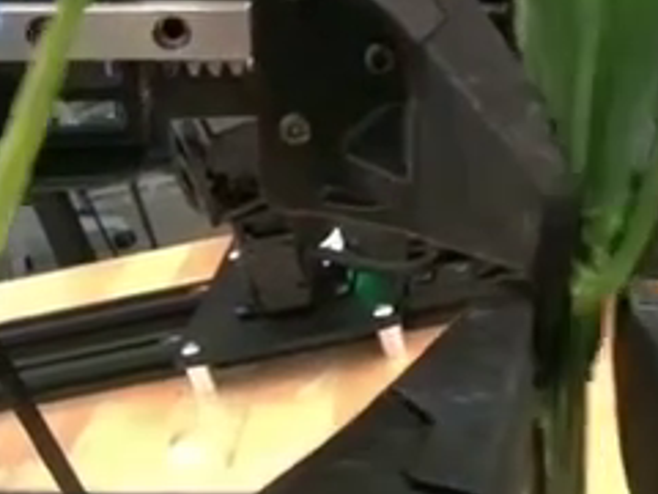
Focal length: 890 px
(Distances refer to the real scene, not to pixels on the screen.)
### Report the point-to-point distance between the spot at (610, 473) and the spot at (174, 355).
That's roughly 10.4 in.

### Can you tell how far the spot at (620, 9) is from the camera?
Its depth is about 3.8 in.

### is the camera less than 1 in away from the spot at (440, 432)
Reply YES or NO.
NO

### Depth of the spot at (174, 355) from the viewer?
Looks like 20.7 in.

